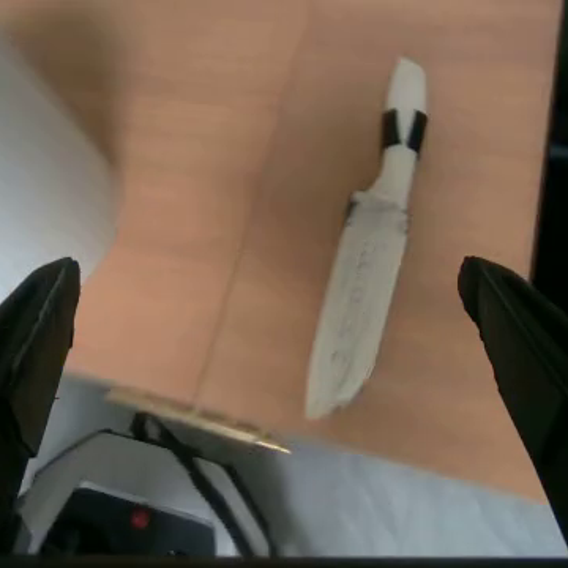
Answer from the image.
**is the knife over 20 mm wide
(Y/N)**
Y

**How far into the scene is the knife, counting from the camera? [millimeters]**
342 mm

